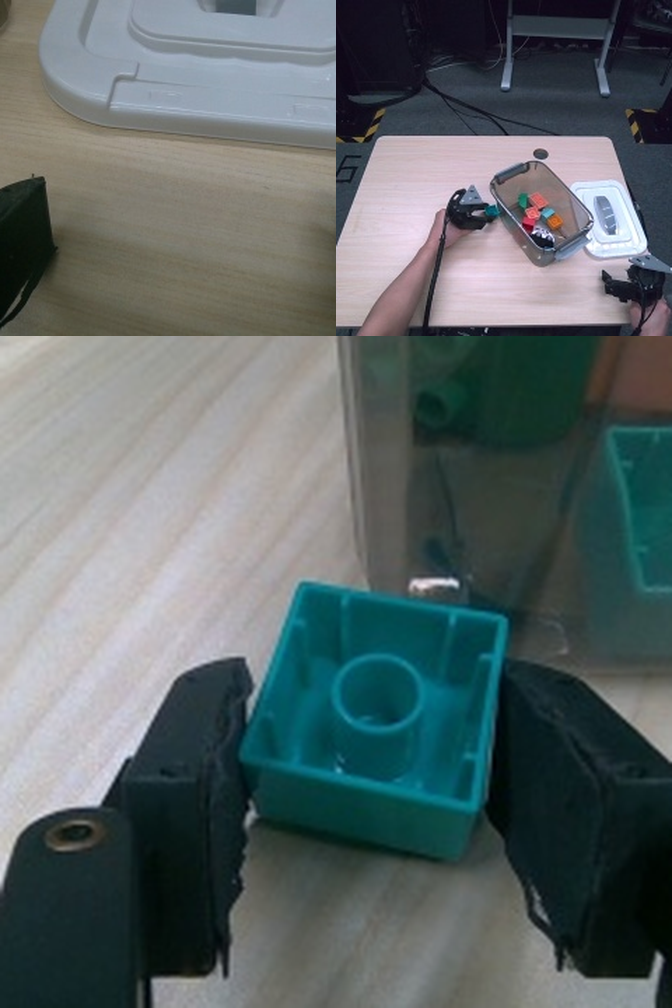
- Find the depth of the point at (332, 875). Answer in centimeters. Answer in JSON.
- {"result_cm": 10.8}
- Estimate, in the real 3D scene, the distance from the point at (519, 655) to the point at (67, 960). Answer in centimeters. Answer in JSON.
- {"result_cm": 9.3}
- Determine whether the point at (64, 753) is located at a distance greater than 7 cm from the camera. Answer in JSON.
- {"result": true}
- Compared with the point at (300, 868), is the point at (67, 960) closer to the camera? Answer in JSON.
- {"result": true}
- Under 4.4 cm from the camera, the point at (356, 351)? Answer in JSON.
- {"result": false}
